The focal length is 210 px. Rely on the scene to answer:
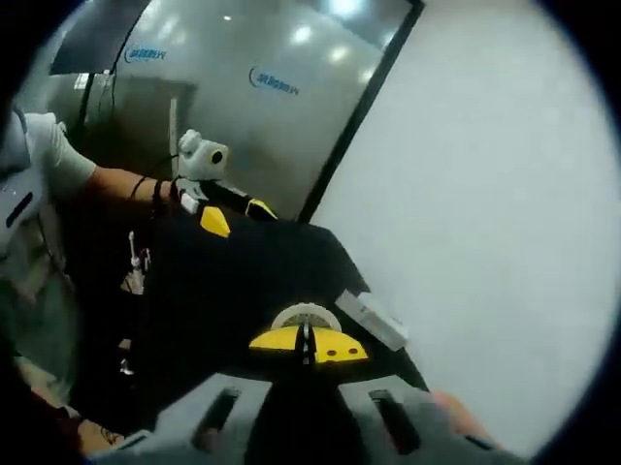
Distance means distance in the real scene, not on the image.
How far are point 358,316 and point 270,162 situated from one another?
78.4cm

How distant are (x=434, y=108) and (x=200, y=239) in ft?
2.963

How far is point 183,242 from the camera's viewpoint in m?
0.492

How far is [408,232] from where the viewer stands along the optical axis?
0.614 meters

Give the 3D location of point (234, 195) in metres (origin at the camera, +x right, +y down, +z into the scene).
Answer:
(-0.125, -0.062, 0.327)

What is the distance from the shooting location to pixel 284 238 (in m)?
0.744

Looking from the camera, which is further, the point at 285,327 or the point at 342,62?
the point at 342,62

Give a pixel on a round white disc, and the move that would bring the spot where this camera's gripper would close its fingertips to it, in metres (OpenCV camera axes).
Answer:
[305, 316], offset (-0.013, -0.008, -0.019)

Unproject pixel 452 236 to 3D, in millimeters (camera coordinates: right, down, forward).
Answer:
(403, 15, 472)

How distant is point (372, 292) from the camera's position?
0.700 m

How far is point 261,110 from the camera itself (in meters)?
0.775

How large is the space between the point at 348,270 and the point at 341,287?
0.119 meters

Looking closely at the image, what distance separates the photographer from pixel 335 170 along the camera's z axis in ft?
3.387

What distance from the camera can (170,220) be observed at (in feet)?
1.731

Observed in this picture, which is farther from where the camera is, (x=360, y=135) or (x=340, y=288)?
(x=360, y=135)

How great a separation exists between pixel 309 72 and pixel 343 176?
0.540 m

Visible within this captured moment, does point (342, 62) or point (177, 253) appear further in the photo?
point (342, 62)

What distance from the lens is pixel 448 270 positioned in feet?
1.523
